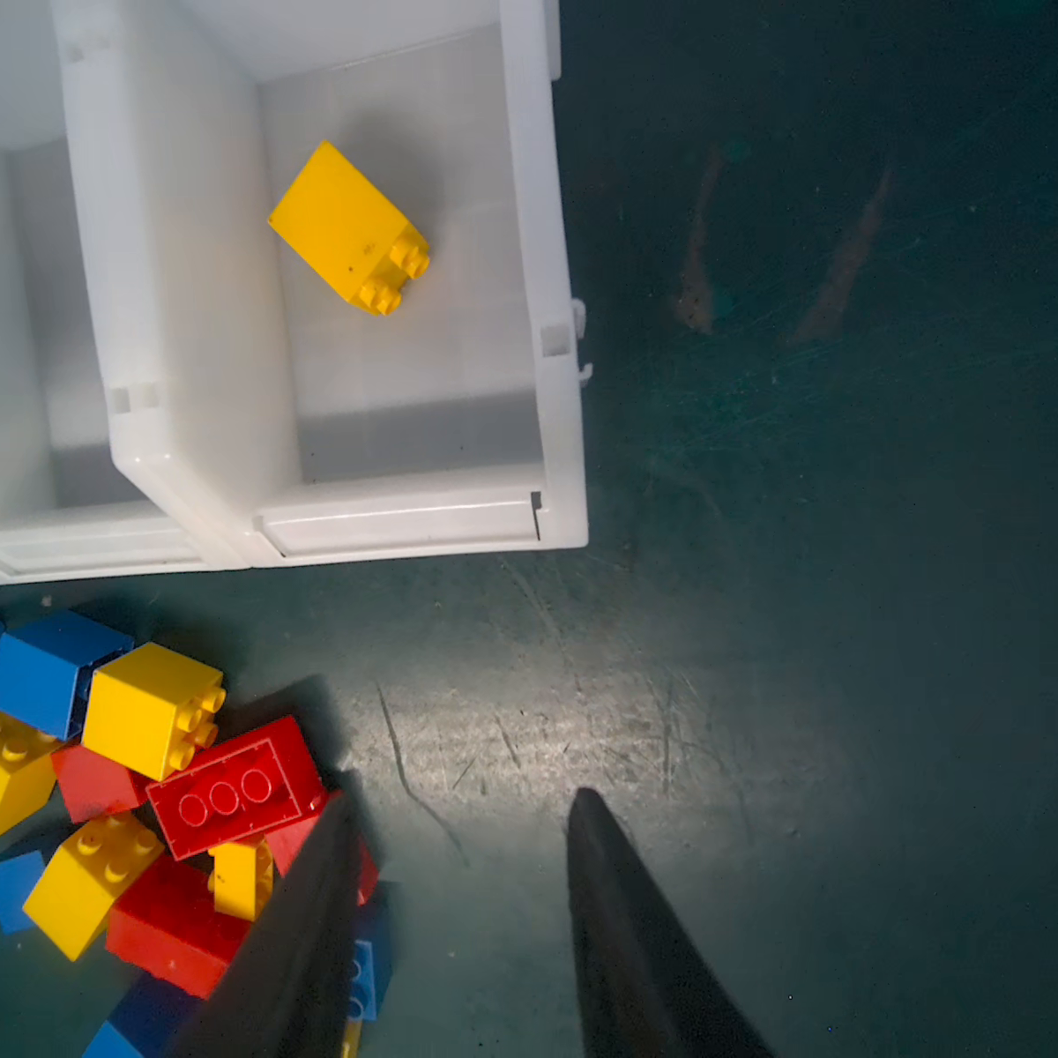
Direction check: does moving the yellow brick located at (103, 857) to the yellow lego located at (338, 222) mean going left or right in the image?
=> right
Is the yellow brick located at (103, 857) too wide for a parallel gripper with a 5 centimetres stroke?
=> no
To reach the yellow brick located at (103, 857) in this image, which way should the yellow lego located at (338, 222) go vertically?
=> down
